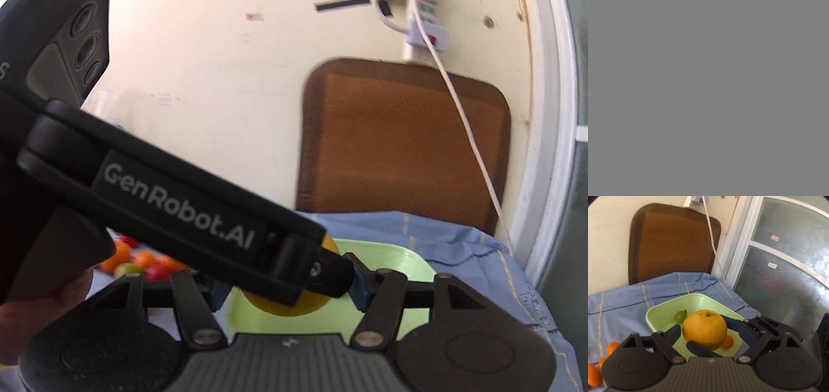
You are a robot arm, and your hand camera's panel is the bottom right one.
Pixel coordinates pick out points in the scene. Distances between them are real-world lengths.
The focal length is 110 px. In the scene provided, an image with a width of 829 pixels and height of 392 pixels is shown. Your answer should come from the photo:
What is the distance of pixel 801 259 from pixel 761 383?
45.5 cm

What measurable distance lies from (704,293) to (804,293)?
1.301ft

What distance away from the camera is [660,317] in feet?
0.722

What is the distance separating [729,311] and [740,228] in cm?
43.5

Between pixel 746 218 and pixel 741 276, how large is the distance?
30.0 centimetres

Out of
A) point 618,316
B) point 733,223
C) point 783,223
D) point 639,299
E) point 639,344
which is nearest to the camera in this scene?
point 639,344

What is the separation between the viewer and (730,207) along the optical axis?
0.410 m

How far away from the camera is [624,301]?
25.9cm

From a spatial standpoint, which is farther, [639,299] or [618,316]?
[639,299]

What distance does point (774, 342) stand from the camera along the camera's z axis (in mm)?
77

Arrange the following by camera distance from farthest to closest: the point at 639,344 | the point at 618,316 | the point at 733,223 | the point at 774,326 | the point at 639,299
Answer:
the point at 733,223, the point at 639,299, the point at 618,316, the point at 774,326, the point at 639,344

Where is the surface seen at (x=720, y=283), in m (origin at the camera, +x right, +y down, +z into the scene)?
(0.038, -0.067, 0.476)

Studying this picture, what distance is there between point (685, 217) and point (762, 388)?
429 millimetres

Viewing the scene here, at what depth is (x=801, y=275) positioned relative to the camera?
0.319 m

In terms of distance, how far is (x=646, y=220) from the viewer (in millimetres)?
225

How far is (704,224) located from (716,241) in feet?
0.394

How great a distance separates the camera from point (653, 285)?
332 millimetres

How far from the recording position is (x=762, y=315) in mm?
483

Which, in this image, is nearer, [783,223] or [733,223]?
[783,223]

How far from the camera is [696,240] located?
1.293 feet

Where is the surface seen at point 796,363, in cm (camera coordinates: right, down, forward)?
(5.1, 3.8, 4.5)

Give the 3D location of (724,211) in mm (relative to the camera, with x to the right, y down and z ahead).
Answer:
(62, -413, 405)

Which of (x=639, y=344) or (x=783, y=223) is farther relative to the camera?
(x=783, y=223)
